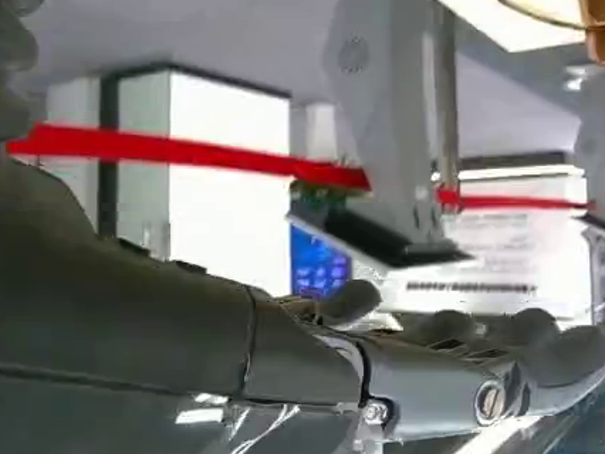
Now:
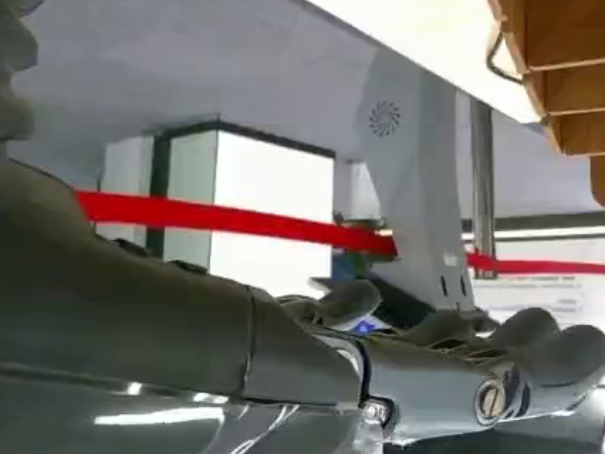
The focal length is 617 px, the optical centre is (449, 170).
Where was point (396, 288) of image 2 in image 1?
[369, 221]
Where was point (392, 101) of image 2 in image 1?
[361, 38]
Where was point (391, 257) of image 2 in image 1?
[362, 191]
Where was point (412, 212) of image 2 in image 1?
[384, 147]
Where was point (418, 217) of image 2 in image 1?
[390, 152]
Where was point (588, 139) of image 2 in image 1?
out of view
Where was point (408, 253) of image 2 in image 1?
[380, 187]
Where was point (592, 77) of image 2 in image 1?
out of view
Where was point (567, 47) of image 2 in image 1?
out of view
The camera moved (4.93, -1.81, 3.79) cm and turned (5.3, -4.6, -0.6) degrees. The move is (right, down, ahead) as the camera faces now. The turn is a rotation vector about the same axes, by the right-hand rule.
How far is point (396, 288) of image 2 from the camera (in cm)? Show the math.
Match in image 1: (369, 221)
Lens distortion: small
Corrected for the turn = (369, 221) rotated by (-5.3, 4.6, 0.6) degrees = (418, 278)
Parallax in x = 418 − 396 = 22 px
Pixels from centre = 418 − 449 = -31 px
Depth = (focal length × move right − pixels from centre × move ahead) ÷ parallax = (617 × 4.93 − (-31) × 3.79) ÷ 22 = (3041.81 − (-117.49)) ÷ 22 = 3159.3 ÷ 22 = 143.6 cm
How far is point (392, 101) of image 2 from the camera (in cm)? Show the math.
Match in image 1: (361, 38)
Lens distortion: small
Corrected for the turn = (361, 38) rotated by (-5.3, 4.6, 0.6) degrees = (413, 97)
Parallax in x = 413 − 392 = 21 px
Pixels from centre = 413 − 449 = -36 px
Depth = (focal length × move right − pixels from centre × move ahead) ÷ parallax = (617 × 4.93 − (-36) × 3.79) ÷ 21 = (3041.81 − (-136.44)) ÷ 21 = 3178.25 ÷ 21 = 151.3 cm
